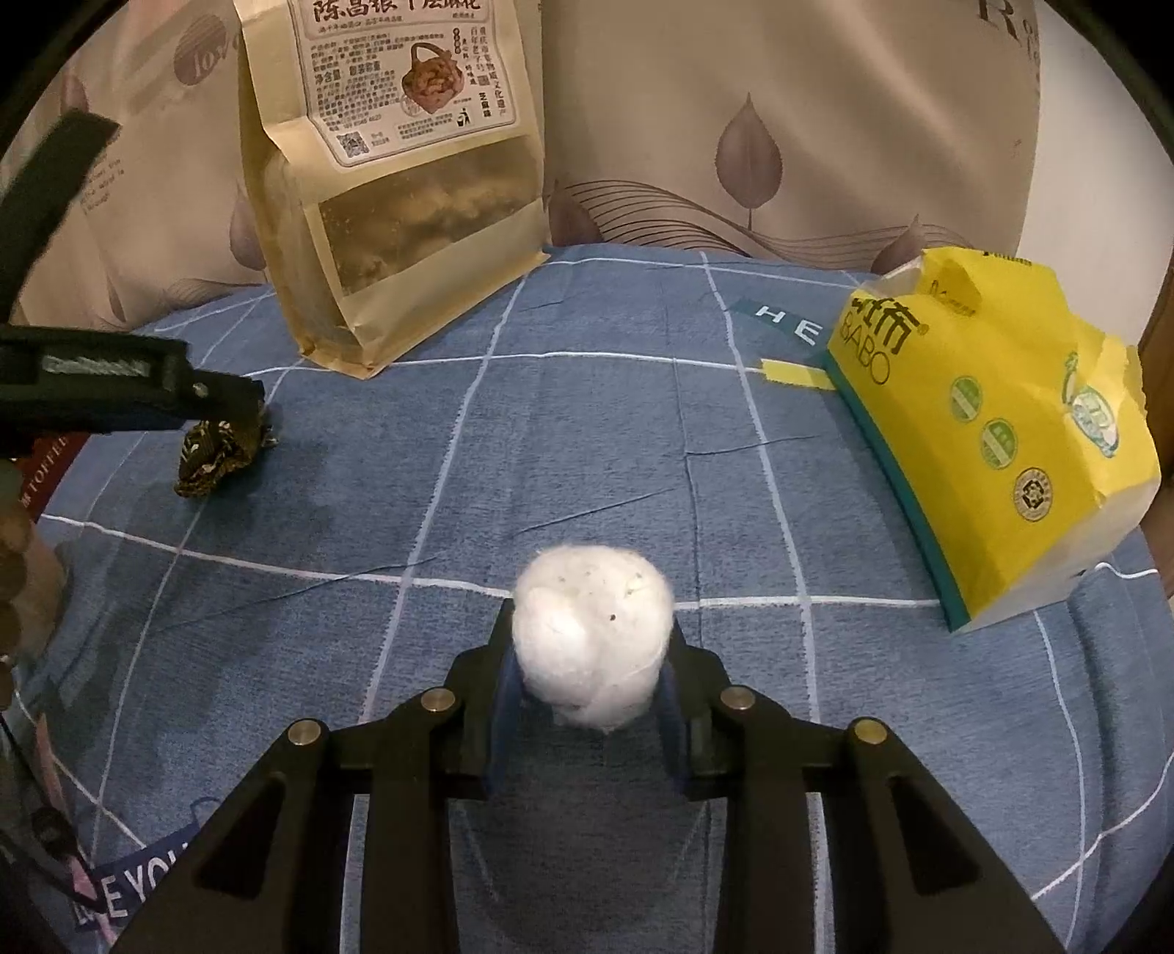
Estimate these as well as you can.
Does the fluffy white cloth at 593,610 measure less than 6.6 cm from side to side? Yes.
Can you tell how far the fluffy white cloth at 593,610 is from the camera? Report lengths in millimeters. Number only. 92
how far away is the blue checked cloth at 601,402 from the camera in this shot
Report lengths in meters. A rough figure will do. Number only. 0.18
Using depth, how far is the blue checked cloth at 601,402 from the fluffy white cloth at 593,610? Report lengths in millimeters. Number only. 112
